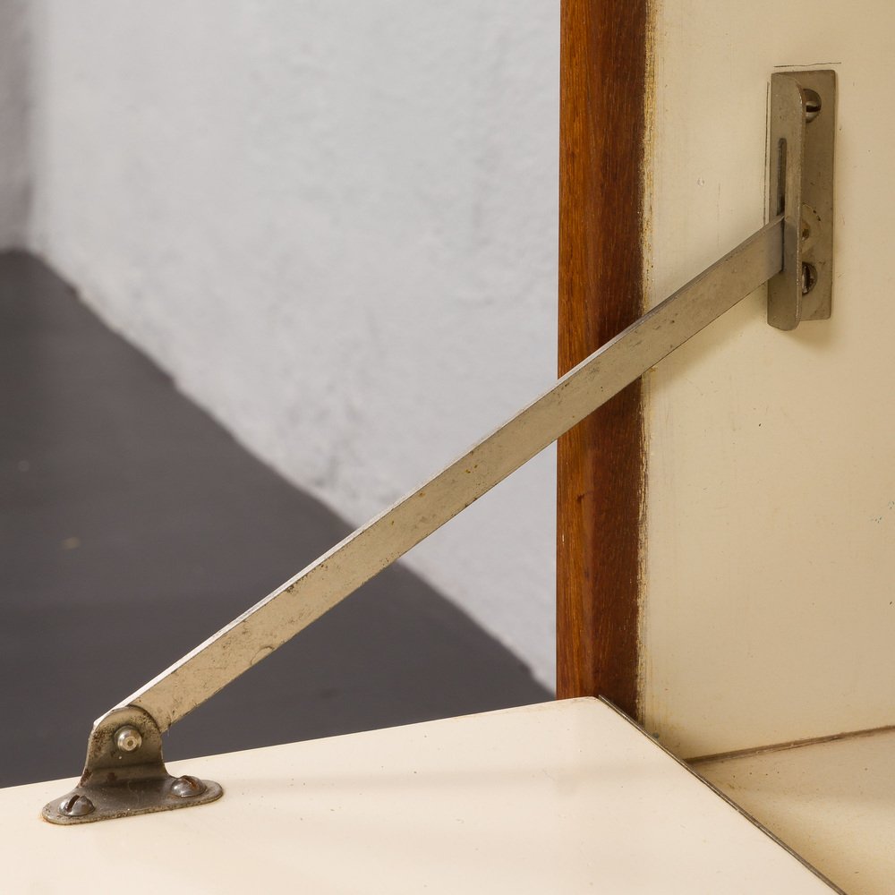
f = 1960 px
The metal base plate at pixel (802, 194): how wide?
In reality, the metal base plate at pixel (802, 194) is 1.6 cm wide.
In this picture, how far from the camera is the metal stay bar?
The metal stay bar lies at roughly 50.0 cm from the camera.
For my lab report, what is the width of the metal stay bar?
The metal stay bar has a width of 1.1 cm.
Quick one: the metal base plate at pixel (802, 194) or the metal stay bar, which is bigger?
By real-world size, the winner out of the metal base plate at pixel (802, 194) and the metal stay bar is the metal stay bar.
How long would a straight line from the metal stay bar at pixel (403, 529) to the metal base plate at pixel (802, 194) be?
The segment joining the metal stay bar at pixel (403, 529) and the metal base plate at pixel (802, 194) has a length of 13.6 cm.
